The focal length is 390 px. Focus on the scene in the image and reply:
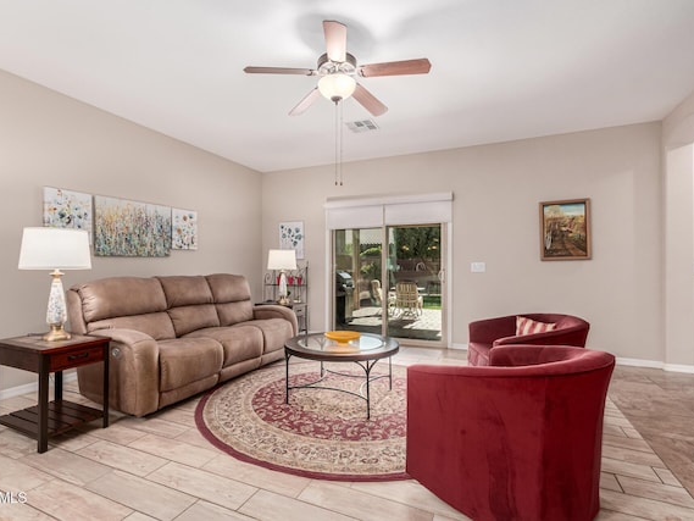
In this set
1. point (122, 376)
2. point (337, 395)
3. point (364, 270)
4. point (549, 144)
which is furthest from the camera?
point (364, 270)

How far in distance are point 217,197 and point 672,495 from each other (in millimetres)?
5316

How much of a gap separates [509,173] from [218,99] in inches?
140

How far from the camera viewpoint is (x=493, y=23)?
102 inches

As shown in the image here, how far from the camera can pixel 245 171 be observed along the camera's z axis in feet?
19.9

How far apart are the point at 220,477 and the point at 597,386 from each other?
1849 mm

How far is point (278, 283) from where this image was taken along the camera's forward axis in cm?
617

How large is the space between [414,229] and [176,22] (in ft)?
12.5

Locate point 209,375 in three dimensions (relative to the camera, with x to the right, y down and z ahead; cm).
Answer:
(-118, 98, 324)

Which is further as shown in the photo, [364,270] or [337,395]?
[364,270]

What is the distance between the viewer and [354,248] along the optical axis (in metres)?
5.89

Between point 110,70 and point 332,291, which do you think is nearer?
point 110,70

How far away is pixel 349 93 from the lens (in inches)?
103

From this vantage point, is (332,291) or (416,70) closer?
(416,70)

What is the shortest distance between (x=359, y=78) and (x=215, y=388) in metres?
3.00

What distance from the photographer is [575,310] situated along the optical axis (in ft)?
15.4

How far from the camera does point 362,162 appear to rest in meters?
5.76

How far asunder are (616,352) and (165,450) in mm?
4732

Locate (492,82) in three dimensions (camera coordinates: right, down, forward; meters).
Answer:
(1.25, -1.54, 3.40)

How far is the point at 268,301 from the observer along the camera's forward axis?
599cm

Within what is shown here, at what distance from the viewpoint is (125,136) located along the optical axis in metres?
4.10

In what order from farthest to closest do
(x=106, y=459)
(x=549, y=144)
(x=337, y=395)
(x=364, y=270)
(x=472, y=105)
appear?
(x=364, y=270) > (x=549, y=144) > (x=472, y=105) > (x=337, y=395) > (x=106, y=459)

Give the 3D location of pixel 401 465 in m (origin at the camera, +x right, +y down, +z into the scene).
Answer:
(0.30, 1.15, 2.18)
